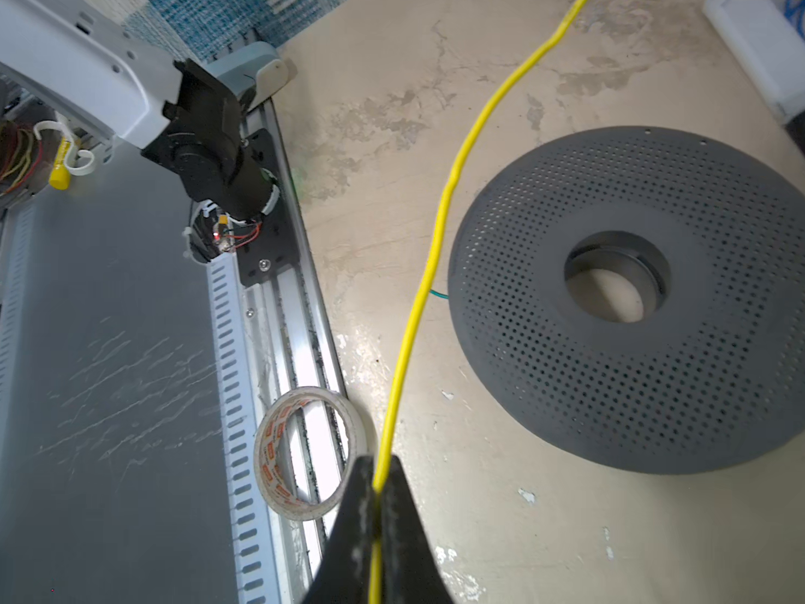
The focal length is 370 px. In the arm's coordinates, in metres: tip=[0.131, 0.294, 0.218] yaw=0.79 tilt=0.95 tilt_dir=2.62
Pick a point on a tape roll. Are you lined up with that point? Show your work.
Tape roll: at (282, 500)
Going straight down, the gripper lands at: (471, 463)
Gap right in the picture ≈ -0.148 m
Gap up in the picture ≈ -0.023 m
Picture right, in the arm's axes = (cos(yaw), sin(yaw)) = (cos(0.79), sin(0.79)) = (0.704, 0.710)
Picture up, in the arm's axes = (-sin(yaw), cos(yaw)) = (-0.710, 0.704)
Move = gap right · picture right + gap up · picture up = -0.148 · (0.704, 0.710) + (-0.023) · (-0.710, 0.704) = (-0.088, -0.121) m
Target = tip + move = (0.131, 0.294) + (-0.088, -0.121) = (0.043, 0.173) m
Length of the move = √((-0.088)² + (-0.121)²) = 0.150 m
Lined up (within 0.02 m)? 0.150 ≥ 0.02, so no
